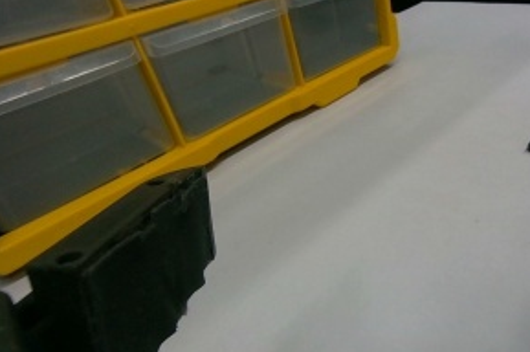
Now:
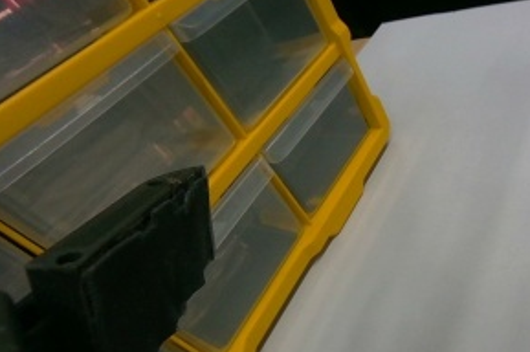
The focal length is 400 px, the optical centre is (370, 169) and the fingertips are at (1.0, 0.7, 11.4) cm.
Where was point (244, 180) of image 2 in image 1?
[260, 2]
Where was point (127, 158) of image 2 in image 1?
out of view
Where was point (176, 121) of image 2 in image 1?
out of view
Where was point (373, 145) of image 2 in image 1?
[378, 55]
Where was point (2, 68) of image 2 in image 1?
out of view
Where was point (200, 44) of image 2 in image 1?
out of view
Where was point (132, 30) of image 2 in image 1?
out of view
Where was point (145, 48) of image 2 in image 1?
out of view
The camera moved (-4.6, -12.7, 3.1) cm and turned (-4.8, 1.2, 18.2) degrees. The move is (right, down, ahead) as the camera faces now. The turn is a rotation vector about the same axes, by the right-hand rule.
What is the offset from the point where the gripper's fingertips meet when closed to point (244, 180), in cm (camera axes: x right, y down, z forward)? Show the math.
Same point in image 1: (260, 2)
Lens distortion: small
With the camera's turn undone = (260, 2) rotated by (4.8, -1.2, -18.2) degrees = (193, 7)
Disparity in y = 7 − 180 = -173 px
Pixels from centre = 7 − 169 = -162 px
Depth = (focal length × move down − pixels from centre × move ahead) / disparity = (400 × (-12.7) − (-162) × 3.1) / (-173) = (-5080 − (-502.2)) / (-173) = -4577.8 / (-173) = 26.5 cm
Right of the camera = (x − centre x) × depth / focal length = (244 − 370) × 26.5 / 400 = -8.3 cm
Down from the camera = (y − centre y) × depth / focal length = (180 − 169) × 26.5 / 400 = 0.7 cm
Offset = (right, down, depth) − fingertips = (-8.3, 0.7, 26.5) − (1.0, 0.7, 11.4) = (-9.3, 0.0, 15.1) cm
If I closed now, would that point be between the fingertips? no
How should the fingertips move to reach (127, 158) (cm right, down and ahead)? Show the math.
Same point in image 1: out of view, so can't triangulate
Estimated depth ≈ 21.3 cm
Right of the camera ≈ -13.1 cm
Down from the camera ≈ -0.6 cm
Offset = (right, down, depth) − fingertips = (-13.1, -0.6, 21.3) − (1.0, 0.7, 11.4) = (-14.1, -1.3, 9.9) cm
If I closed now, would that point be between the fingertips? no
